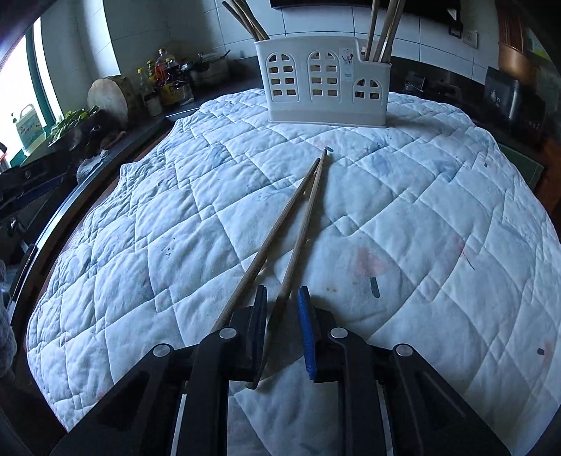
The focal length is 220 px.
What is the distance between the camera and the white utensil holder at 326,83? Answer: approx. 0.254 m
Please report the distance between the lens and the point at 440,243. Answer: approx. 0.140 m
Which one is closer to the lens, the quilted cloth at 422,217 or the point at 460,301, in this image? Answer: the point at 460,301
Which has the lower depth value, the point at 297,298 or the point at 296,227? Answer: the point at 297,298
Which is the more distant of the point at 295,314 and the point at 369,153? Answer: the point at 369,153
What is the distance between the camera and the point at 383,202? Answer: approx. 0.177 m
